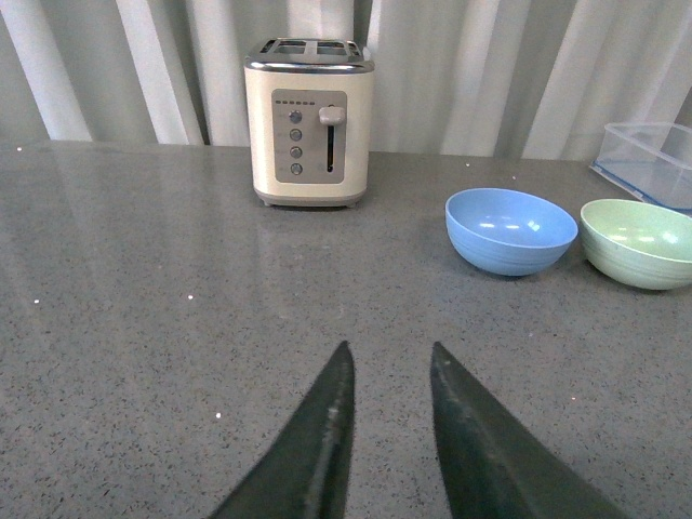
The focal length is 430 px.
How far must I translate sideways so my jaws align with the toaster near column 308, row 85? Tell me briefly. About 4.9 centimetres to the left, I think.
How far must I translate sideways so my jaws align with the blue bowl near column 510, row 233? Tell me briefly. About 18.6 centimetres to the right, I think.
Report the toaster near column 308, row 85's offset above or below the gripper's aim line in the gripper's own frame. Answer in a sentence. It's 0.3 centimetres up.
Where along the depth axis is the blue bowl near column 510, row 233, counting from the camera? Answer in a sentence. That's 50.7 centimetres.
